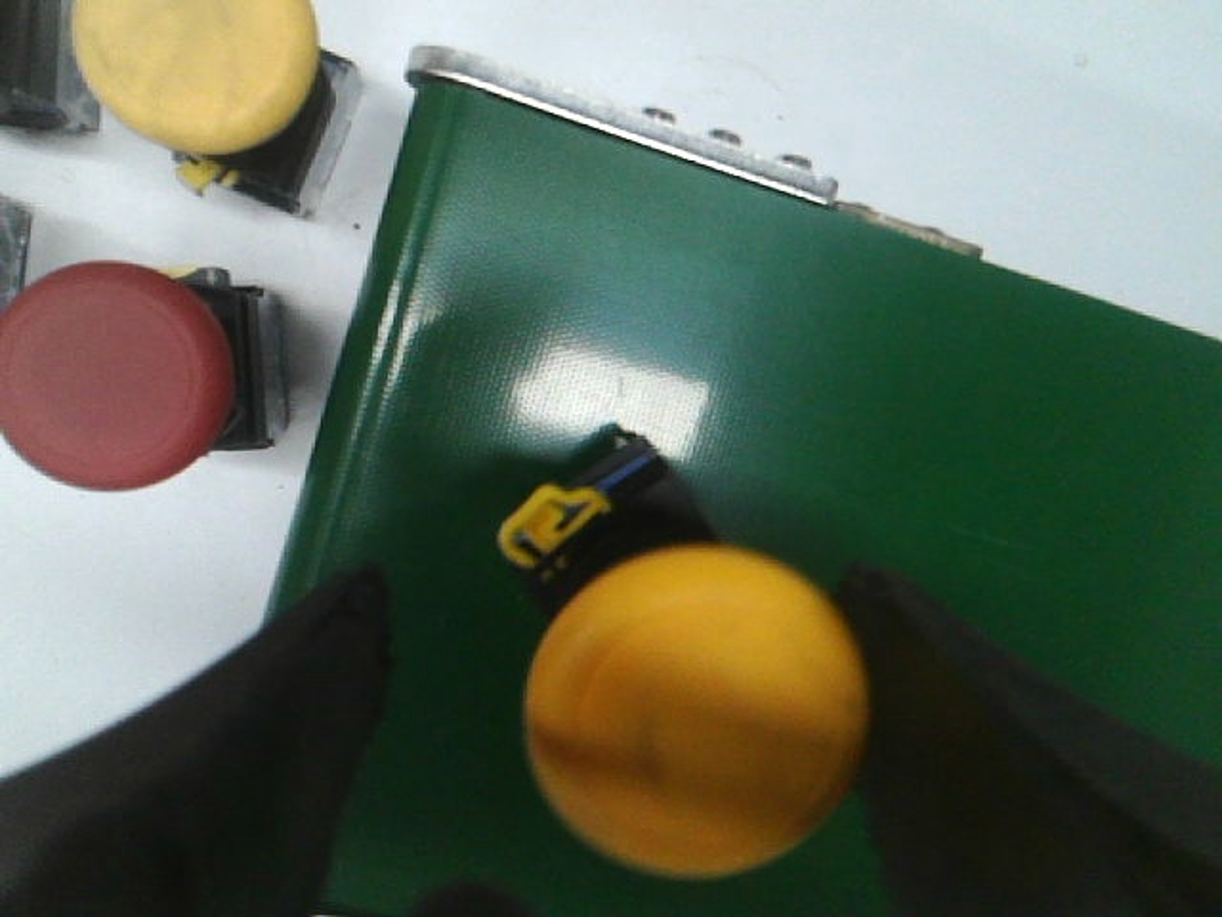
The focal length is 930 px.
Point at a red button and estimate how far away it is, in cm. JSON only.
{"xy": [117, 362], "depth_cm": 15.4}
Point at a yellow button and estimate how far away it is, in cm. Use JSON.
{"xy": [210, 77], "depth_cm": 15.4}
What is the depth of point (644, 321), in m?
0.172
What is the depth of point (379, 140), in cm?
22.8
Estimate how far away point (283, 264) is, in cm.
22.7
